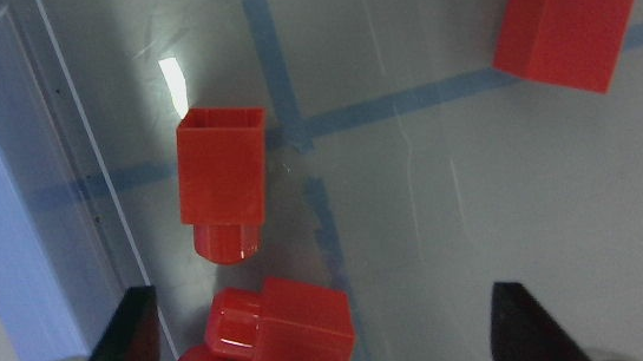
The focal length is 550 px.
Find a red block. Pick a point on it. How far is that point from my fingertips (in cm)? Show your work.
Where the fingertips would meet: at (320, 296), depth ≈ 16.0 cm
Red block: at (281, 328), depth ≈ 21.1 cm
Forward = object depth − fingertip depth = 21.1 − 16.0 = 5.1 cm
Right of the fingertips ≈ -1.1 cm
Down from the fingertips ≈ 3.1 cm
Total distance = √(forward² + right² + down²) = √(5.1² + (-1.1)² + 3.1²) = 6.1 cm
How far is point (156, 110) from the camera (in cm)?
22.7
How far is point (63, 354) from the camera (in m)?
0.202
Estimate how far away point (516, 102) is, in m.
0.229
